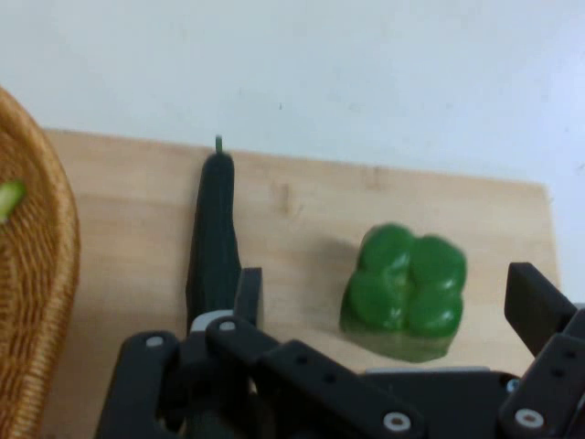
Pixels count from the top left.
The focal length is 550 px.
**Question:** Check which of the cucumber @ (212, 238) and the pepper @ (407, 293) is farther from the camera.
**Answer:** The cucumber.

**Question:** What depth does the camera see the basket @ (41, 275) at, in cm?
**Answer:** 31.8 cm.

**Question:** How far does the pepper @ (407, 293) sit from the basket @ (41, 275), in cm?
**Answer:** 20.5 cm.

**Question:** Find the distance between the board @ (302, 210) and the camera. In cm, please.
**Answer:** 36.9 cm.

